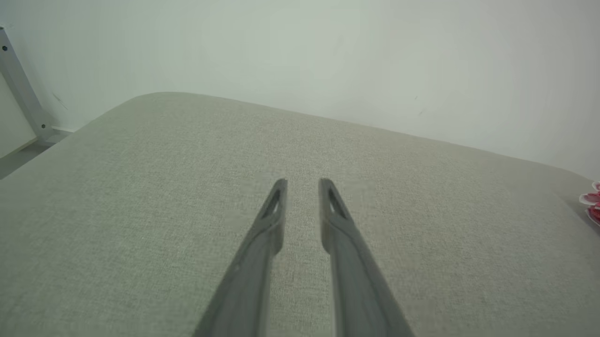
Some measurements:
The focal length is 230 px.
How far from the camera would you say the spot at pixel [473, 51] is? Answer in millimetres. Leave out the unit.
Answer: 498
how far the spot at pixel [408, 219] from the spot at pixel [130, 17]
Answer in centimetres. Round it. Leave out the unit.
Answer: 69
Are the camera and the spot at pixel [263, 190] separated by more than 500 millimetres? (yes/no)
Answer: No.
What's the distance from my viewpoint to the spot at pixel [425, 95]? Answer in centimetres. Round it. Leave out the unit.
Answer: 56
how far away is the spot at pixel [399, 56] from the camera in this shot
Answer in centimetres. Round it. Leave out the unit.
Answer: 52
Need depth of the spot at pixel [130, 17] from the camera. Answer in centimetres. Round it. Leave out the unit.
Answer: 50
